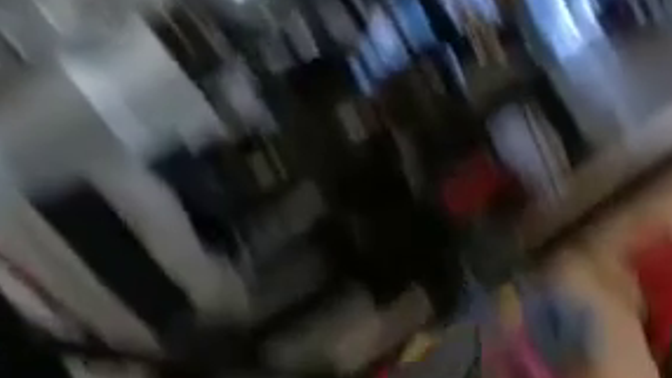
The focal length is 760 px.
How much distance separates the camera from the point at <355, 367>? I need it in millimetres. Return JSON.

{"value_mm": 784}

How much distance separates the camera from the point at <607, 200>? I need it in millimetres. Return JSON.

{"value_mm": 734}

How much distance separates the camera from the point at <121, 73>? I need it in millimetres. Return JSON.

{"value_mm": 4043}

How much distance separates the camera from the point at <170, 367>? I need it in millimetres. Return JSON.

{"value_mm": 870}

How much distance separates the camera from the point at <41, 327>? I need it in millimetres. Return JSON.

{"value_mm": 760}

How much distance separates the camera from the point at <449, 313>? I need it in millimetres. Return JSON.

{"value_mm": 769}

